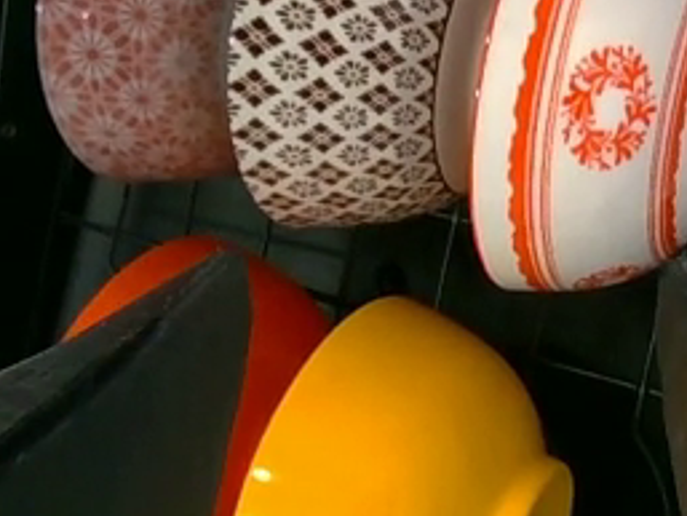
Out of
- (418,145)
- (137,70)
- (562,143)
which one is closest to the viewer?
(562,143)

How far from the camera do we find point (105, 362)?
0.106 metres

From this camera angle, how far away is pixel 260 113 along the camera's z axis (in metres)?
0.259

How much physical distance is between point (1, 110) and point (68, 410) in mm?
319

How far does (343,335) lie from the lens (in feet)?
0.938

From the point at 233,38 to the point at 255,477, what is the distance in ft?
0.345

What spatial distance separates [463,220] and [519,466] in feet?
0.350

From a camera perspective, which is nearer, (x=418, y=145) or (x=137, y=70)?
(x=418, y=145)

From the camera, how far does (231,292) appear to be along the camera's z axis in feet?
0.468

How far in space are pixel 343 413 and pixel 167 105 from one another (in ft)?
0.324

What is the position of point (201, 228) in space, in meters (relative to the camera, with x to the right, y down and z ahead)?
(-0.055, -0.013, 0.429)

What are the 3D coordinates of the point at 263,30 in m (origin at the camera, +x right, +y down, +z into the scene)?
(-0.019, -0.055, 0.255)

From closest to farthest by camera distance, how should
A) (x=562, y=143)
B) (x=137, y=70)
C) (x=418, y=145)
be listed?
(x=562, y=143)
(x=418, y=145)
(x=137, y=70)

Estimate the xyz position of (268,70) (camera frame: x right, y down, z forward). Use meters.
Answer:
(-0.018, -0.045, 0.255)

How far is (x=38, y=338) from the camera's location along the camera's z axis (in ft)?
1.435

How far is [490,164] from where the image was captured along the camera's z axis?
0.231 metres

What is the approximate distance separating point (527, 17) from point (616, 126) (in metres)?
0.031

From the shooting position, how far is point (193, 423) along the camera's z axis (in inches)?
5.02

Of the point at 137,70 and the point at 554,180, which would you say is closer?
the point at 554,180

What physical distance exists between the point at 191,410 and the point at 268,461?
141mm

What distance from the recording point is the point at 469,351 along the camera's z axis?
11.72 inches

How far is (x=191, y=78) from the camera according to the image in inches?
11.66

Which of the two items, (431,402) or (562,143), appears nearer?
(562,143)
